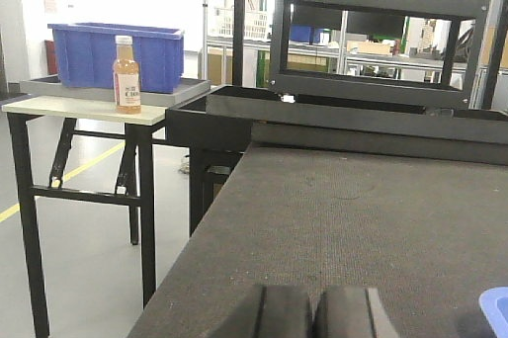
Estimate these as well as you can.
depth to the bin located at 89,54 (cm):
129.3
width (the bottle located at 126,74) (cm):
5.7
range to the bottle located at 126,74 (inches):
46.8
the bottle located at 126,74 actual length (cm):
18.0
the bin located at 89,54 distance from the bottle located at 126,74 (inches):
7.4
